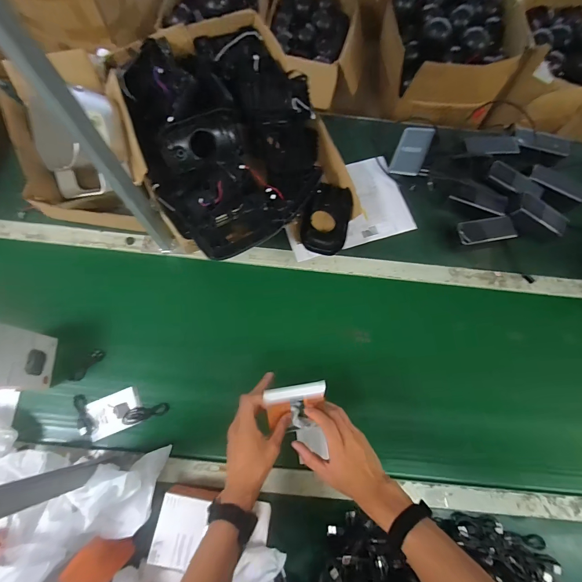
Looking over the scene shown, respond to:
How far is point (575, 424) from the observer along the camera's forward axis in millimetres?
698

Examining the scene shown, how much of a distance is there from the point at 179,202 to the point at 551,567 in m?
0.929

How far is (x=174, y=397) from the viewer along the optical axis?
719mm

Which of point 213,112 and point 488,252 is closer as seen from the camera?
point 213,112

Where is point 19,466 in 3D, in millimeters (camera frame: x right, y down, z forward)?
(-420, 273, 517)

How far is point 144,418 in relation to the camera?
0.636 metres

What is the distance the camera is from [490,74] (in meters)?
1.384

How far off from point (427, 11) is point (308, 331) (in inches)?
57.25

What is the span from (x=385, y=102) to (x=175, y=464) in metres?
1.762

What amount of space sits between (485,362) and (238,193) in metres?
0.657

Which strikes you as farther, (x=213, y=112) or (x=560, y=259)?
(x=560, y=259)

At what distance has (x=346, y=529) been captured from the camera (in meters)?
0.571

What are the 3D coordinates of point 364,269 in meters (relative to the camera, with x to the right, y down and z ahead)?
(0.168, -0.048, 0.763)

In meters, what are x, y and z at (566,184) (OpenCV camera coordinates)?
(0.643, -0.250, 0.779)

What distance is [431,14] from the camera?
1.360 m

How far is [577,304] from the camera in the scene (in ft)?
2.390

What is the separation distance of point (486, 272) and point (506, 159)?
29.3 centimetres

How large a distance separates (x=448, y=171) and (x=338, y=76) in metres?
0.948

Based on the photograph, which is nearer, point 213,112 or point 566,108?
point 213,112

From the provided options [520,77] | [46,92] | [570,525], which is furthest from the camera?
[520,77]

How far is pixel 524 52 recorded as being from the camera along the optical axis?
1371mm

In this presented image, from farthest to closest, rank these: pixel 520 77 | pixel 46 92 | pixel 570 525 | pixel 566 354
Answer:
pixel 520 77 → pixel 566 354 → pixel 570 525 → pixel 46 92

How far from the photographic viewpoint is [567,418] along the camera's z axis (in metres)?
0.704
